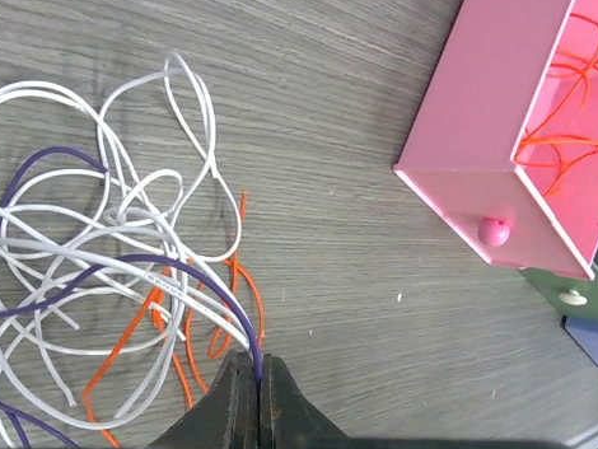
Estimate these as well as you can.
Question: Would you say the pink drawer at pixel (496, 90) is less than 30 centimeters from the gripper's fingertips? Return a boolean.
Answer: True

